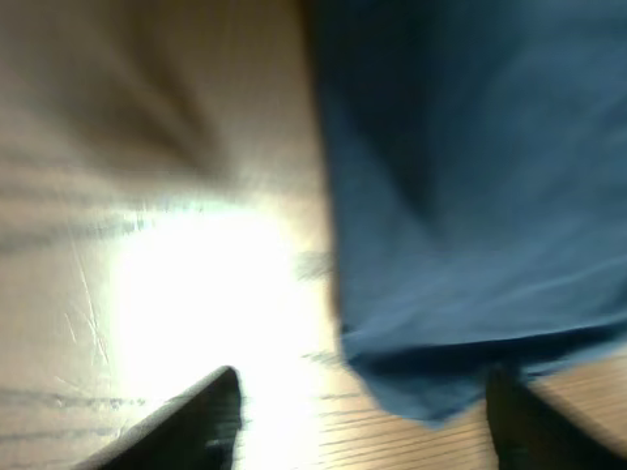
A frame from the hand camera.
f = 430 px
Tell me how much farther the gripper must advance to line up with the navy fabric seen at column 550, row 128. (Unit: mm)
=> Roughly 97 millimeters.
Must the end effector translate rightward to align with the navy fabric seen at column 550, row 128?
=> yes
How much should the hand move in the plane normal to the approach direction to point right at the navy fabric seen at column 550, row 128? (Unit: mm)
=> Right: 74 millimeters / up: 37 millimeters.
